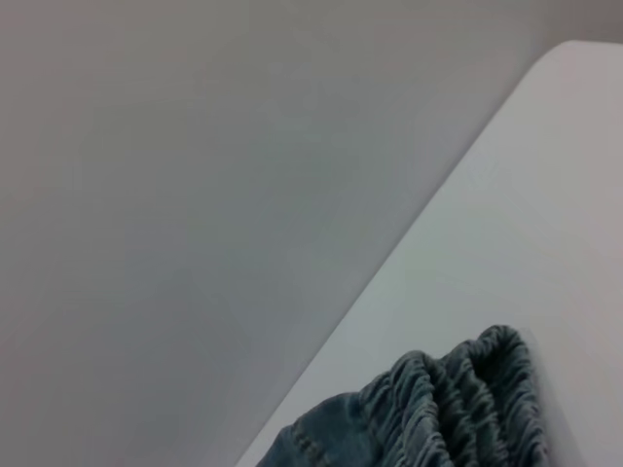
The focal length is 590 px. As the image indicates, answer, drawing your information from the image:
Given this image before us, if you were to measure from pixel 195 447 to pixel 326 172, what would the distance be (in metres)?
0.262

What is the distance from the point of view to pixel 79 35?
365mm

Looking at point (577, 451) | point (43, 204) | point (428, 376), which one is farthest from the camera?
point (43, 204)

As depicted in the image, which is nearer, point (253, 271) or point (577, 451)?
point (577, 451)

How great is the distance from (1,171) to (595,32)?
432mm

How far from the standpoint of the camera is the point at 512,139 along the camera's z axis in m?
0.422

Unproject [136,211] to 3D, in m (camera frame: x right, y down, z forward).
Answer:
(-0.128, -0.017, 0.417)

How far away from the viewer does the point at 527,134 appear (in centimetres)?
40.9

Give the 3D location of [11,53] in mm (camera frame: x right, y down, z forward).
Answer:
(-185, -111, 359)

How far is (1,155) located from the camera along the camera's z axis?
0.382 metres

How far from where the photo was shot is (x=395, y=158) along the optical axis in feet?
1.491

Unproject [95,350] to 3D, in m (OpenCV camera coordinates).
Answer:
(-0.168, 0.087, 0.450)

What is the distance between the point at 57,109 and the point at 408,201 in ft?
0.854

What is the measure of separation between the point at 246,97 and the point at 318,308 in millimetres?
182

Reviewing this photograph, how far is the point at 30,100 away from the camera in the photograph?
0.373 metres

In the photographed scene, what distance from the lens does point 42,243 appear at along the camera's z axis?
0.410 metres

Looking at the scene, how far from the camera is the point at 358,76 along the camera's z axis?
42.2cm

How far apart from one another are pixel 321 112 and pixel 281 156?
43 millimetres

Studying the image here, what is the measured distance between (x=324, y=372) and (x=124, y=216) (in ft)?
0.648

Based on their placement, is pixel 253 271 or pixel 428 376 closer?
pixel 428 376

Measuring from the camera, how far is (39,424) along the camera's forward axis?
46.4 centimetres

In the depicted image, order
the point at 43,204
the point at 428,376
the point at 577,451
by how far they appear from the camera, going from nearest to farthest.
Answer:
the point at 577,451, the point at 428,376, the point at 43,204
